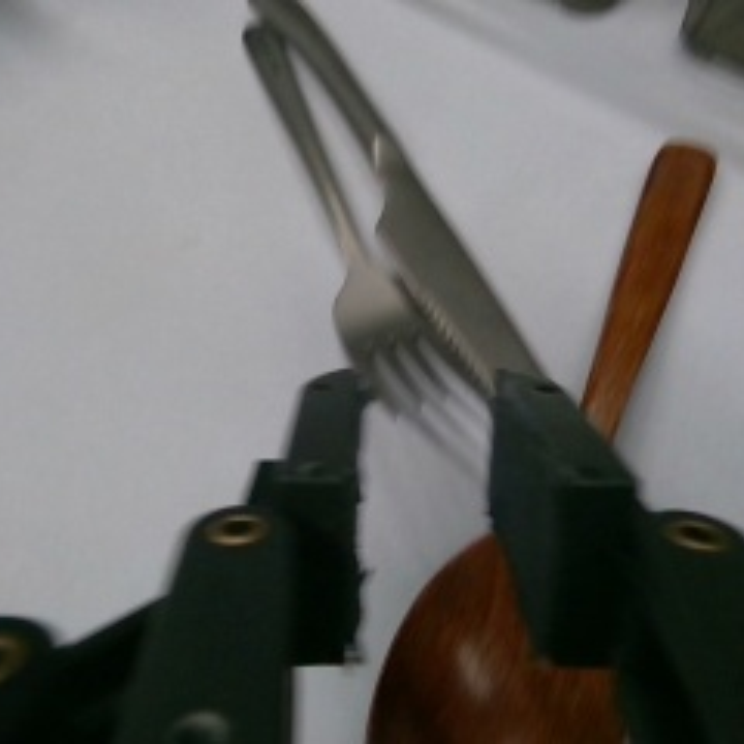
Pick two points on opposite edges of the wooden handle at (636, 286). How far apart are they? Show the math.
Real span ≈ 1.3 cm
Endpoints: (616, 280), (669, 298)
Span in pixels = √((669 - 616)² + (298 - 280)²) = 56 px
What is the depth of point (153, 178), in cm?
22.0
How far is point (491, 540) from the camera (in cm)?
10.8
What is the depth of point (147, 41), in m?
0.262
